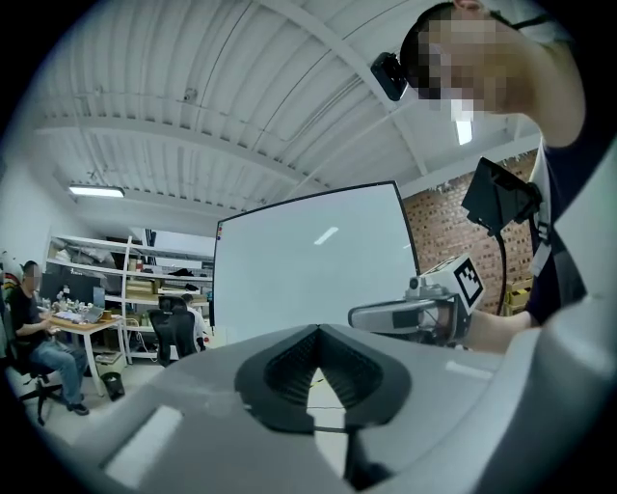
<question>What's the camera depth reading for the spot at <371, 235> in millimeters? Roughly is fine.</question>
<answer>650 millimetres</answer>
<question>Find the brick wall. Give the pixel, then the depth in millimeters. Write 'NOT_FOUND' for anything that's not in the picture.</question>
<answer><439, 237>, 1633 millimetres</answer>
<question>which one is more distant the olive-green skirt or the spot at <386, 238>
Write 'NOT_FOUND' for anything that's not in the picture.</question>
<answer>NOT_FOUND</answer>
